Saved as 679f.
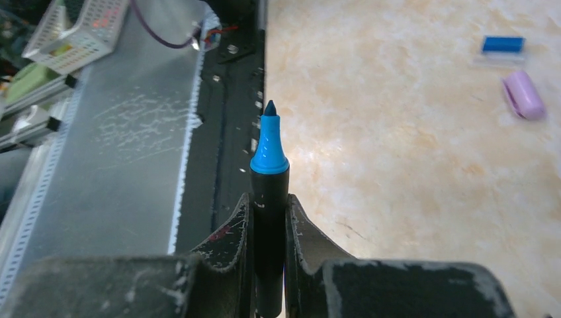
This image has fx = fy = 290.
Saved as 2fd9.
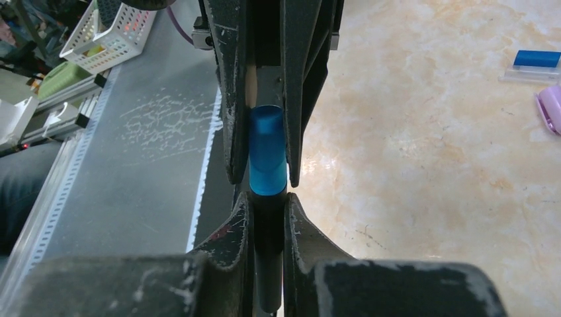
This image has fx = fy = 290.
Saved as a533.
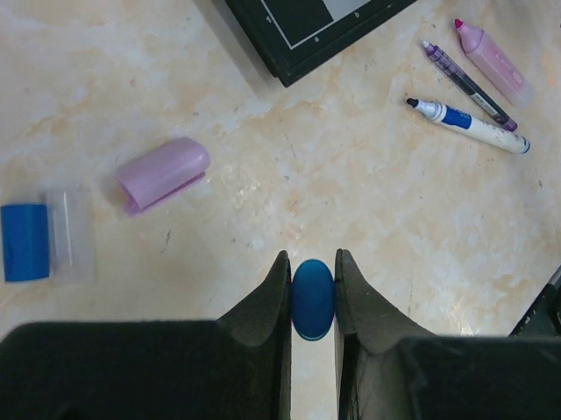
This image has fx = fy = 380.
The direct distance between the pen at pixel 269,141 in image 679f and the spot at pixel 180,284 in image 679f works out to 82 mm.
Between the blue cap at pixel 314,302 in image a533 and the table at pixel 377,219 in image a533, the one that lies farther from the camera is the table.
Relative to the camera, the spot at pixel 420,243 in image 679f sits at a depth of 243 mm.
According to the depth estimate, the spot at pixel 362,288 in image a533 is 103 mm from the camera.
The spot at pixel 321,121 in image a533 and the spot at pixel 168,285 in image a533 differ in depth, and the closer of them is the spot at pixel 168,285 in image a533.
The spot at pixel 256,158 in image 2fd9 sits 110 mm from the camera.
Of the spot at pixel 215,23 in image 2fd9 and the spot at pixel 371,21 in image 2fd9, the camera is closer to the spot at pixel 215,23 in image 2fd9.
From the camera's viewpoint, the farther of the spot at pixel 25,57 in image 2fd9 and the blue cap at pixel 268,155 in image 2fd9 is the spot at pixel 25,57 in image 2fd9.
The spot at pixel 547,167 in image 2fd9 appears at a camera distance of 230 mm.
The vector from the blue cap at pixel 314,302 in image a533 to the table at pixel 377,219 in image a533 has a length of 152 mm.
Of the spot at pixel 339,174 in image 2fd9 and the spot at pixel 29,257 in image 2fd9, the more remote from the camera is the spot at pixel 29,257 in image 2fd9.
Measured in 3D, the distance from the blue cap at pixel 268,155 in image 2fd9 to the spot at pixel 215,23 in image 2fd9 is 51 mm.
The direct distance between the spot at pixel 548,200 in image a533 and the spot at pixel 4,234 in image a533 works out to 410 mm.
